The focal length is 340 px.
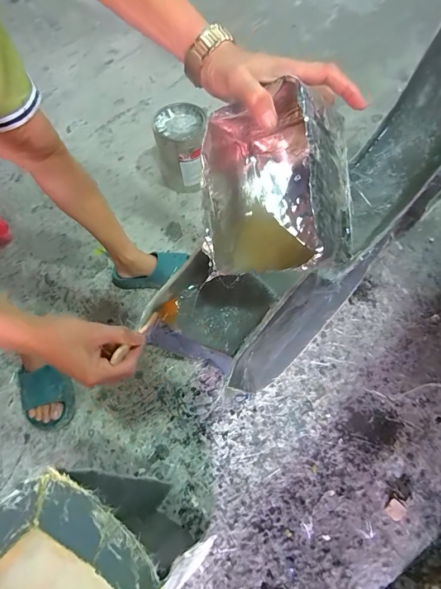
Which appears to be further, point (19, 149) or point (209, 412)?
point (209, 412)

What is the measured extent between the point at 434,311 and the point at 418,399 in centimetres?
24.4

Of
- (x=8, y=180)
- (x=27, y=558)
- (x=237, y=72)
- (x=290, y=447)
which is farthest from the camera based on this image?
(x=8, y=180)

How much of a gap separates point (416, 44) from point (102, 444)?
182.0cm

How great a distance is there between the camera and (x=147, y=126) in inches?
50.72

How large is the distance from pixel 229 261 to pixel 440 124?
61.6 cm

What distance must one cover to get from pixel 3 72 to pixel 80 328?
45.8 cm

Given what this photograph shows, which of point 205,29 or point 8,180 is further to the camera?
point 8,180

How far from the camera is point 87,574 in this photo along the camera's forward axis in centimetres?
33.3

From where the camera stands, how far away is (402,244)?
100.2 cm

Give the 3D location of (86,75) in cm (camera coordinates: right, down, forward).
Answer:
(-53.3, -87.3, 136.5)

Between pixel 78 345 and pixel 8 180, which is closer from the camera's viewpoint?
pixel 78 345

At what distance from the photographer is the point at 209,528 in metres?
0.71

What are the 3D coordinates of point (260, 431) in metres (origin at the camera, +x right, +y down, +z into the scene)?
(0.093, 0.318, 0.796)

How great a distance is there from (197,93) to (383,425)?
1.28 meters

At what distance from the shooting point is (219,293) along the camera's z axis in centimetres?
50.6

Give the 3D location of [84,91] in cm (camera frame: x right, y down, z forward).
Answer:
(-53.4, -79.5, 134.6)

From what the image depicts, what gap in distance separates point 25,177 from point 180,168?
1.734 feet

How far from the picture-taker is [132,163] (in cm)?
120.8

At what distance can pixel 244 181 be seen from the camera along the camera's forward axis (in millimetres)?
387

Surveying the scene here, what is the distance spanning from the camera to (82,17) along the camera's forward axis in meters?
1.55

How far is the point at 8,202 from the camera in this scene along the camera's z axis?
1131mm

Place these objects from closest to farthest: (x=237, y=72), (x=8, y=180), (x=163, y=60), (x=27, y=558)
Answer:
(x=237, y=72), (x=27, y=558), (x=8, y=180), (x=163, y=60)
